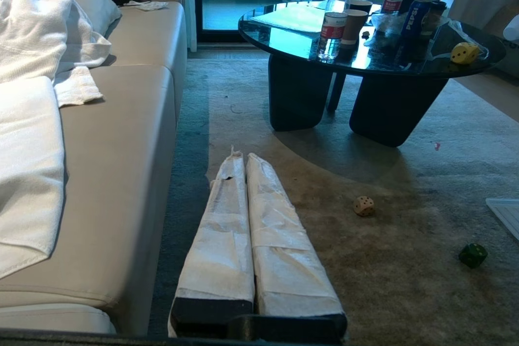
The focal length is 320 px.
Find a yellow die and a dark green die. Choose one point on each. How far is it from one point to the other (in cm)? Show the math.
Yellow die: at (464, 53), depth ~ 93.1 cm
Dark green die: at (473, 254), depth ~ 90.1 cm
Difference across the image ~ 59.2 cm
Depth difference = 93.1 - 90.1 = 3.0 cm
Distance = sqrt(difference across the image**2 + depth difference**2) = sqrt(59.2**2 + 3.0**2) = 59.3 cm
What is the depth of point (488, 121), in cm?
157.4
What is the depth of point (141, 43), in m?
1.09
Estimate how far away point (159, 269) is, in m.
0.89
